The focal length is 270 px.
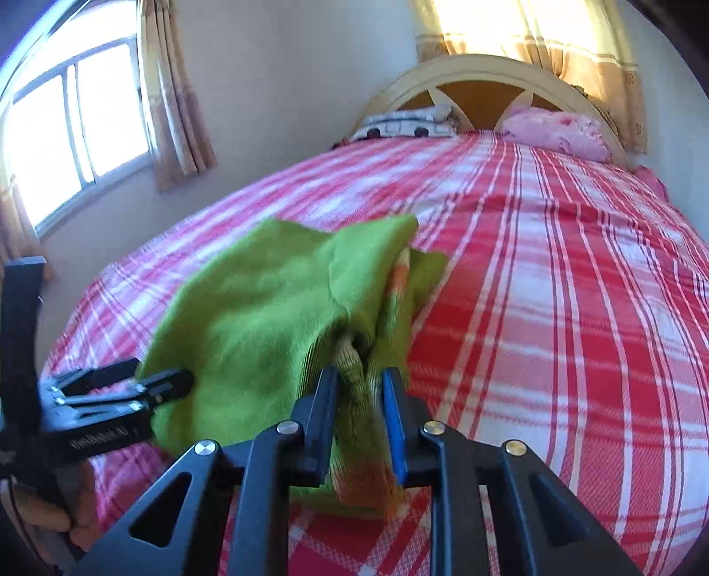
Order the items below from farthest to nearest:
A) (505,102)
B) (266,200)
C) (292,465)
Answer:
1. (505,102)
2. (266,200)
3. (292,465)

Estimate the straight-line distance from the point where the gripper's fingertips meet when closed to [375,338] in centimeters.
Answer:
2.2

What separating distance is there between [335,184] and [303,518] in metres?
0.594

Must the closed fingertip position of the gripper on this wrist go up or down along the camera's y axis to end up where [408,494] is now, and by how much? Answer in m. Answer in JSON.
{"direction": "down", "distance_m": 0.054}

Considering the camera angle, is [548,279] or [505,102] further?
[505,102]

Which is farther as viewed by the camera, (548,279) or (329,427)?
(548,279)

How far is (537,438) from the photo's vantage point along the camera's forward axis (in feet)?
0.357

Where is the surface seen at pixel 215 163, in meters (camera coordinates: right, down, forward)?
(-0.845, -0.842, 1.312)

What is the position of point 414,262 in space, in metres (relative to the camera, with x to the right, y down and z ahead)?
(0.050, -0.036, 0.233)

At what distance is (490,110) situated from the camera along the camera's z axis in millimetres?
1162

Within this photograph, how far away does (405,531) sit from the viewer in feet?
0.301

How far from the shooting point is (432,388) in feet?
0.497

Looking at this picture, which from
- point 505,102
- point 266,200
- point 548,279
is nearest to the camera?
point 548,279

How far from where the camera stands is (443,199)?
0.395 meters

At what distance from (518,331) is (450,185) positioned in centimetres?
38.6

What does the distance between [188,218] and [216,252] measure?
1.438 ft

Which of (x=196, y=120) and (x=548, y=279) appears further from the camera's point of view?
(x=196, y=120)

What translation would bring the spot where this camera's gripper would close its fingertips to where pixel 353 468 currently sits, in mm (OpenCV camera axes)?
(-2, 28, -35)

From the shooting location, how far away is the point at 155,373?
149 millimetres

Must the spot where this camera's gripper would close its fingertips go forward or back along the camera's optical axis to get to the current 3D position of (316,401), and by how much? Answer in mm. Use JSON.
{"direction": "back", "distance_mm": 42}

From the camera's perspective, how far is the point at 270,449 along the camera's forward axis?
0.063m

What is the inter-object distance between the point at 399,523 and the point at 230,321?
6.22 inches

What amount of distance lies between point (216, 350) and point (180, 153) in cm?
152.5

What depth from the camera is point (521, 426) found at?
11.8 centimetres

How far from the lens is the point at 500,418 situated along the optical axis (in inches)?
4.94

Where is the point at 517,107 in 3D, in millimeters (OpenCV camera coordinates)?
(910, -1117, 1044)

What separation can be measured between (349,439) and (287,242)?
0.681ft
